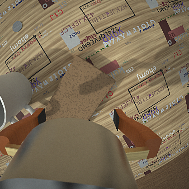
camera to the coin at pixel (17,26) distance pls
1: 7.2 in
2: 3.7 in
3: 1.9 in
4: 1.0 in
1: 7.2 in
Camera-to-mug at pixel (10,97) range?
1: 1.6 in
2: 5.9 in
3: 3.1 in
2: 5.9 in
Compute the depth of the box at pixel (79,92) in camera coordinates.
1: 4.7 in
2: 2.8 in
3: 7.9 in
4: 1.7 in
3: 7.9 in
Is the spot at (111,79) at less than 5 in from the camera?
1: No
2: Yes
1: No
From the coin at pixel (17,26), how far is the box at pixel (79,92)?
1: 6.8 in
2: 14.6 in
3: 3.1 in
1: 6.8 in
